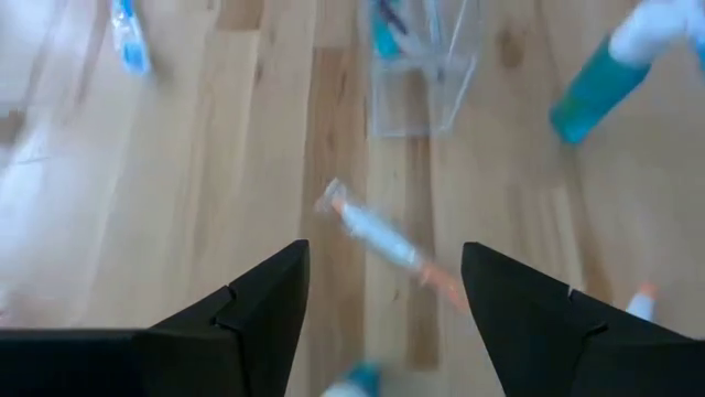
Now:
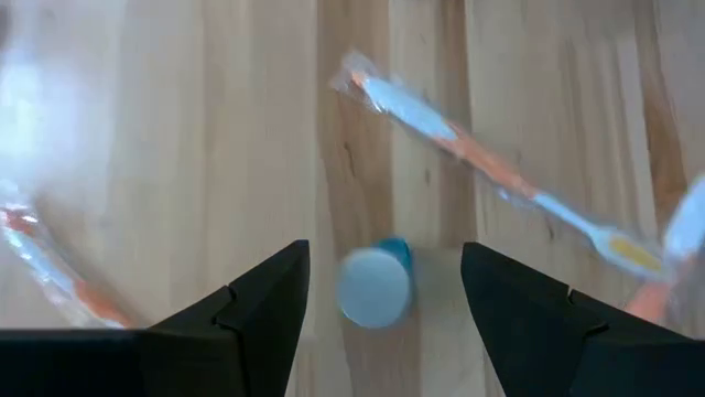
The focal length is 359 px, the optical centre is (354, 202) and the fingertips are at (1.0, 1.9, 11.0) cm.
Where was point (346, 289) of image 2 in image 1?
out of view
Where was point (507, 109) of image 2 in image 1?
[465, 239]
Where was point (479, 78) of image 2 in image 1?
[442, 211]
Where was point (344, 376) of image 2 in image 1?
out of view
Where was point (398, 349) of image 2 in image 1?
out of view
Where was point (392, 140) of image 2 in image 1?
[366, 264]
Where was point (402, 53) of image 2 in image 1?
[377, 185]
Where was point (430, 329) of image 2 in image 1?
out of view
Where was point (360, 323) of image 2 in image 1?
out of view
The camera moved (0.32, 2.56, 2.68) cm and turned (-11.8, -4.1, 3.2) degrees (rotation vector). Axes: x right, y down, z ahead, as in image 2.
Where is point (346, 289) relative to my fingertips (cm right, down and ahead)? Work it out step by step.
Match in image 1: out of view, so can't triangulate
Depth by eye ≈ 11.7 cm
Right of the camera = (x - centre x) × depth / focal length = (346 - 354) × 11.7 / 359 = -0.3 cm
Down from the camera = (y - centre y) × depth / focal length = (289 - 202) × 11.7 / 359 = 2.8 cm
From the fingertips = (right, down, depth) - fingertips = (-0.3, 2.8, 11.7) - (1.0, 1.9, 11.0) = (-1.3, 0.9, 0.7) cm
Would closing now pinch that exact spot? maybe
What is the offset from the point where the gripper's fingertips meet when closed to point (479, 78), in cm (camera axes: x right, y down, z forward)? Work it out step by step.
Match in image 1: (442, 211)
Lens distortion: small
Without the rotation = (442, 211) rotated by (11.8, 4.1, -3.2) degrees = (470, 130)
Parallax in y = 130 - 78 = 52 px
Pixels from centre = 130 - 202 = -72 px
Depth = (focal length × move down - pixels from centre × move ahead) / parallax = (359 × 2.56 - (-72) × 2.68) / 52 = (919.04 - (-192.96)) / 52 = 1112 / 52 = 21.4 cm
Right of the camera = (x - centre x) × depth / focal length = (479 - 354) × 21.4 / 359 = 7.5 cm
Down from the camera = (y - centre y) × depth / focal length = (78 - 202) × 21.4 / 359 = -7.4 cm
From the fingertips = (right, down, depth) - fingertips = (7.5, -7.4, 21.4) - (1.0, 1.9, 11.0) = (6.5, -9.3, 10.4) cm
Would closing now pinch that exact spot? no
